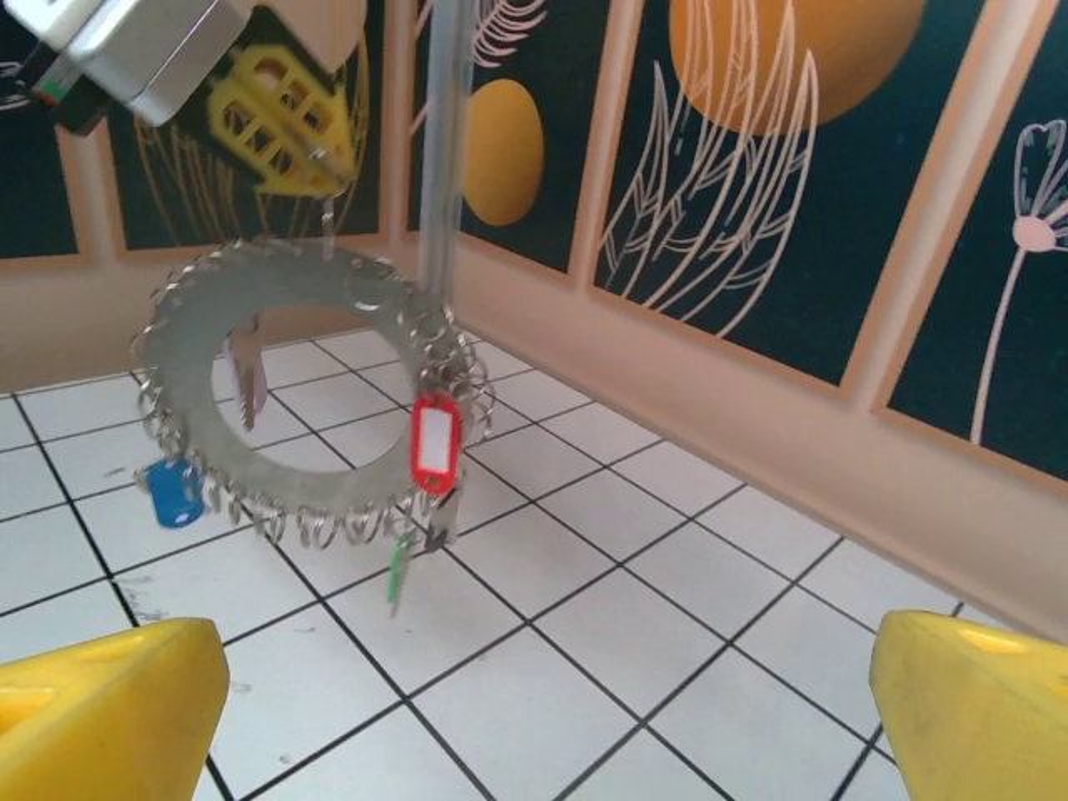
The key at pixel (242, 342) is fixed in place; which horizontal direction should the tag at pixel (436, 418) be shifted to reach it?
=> left
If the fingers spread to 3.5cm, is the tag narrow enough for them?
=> yep
